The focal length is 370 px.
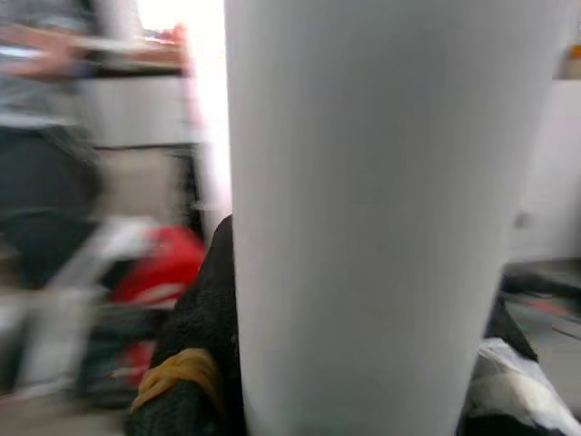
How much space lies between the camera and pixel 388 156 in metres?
0.038

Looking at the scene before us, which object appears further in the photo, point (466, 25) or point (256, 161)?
point (256, 161)

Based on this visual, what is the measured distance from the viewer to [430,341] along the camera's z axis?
0.148 feet

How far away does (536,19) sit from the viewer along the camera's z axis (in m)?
0.037

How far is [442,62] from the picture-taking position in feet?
0.121

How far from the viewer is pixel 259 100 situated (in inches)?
2.35

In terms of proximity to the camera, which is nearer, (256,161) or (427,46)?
(427,46)

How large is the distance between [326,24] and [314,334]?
48mm

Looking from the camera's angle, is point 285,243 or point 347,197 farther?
point 285,243

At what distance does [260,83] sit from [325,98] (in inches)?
0.94

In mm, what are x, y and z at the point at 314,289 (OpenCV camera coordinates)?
(4, 12, 61)

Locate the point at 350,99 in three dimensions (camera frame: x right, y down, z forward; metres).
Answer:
(0.006, -0.012, 0.038)

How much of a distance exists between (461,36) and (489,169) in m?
0.014

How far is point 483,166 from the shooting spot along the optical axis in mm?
39

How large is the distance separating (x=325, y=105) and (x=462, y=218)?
0.019 metres

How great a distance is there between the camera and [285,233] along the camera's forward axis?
61mm

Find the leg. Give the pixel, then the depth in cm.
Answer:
(363,218), 4.0 cm

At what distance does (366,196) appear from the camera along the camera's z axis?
39mm
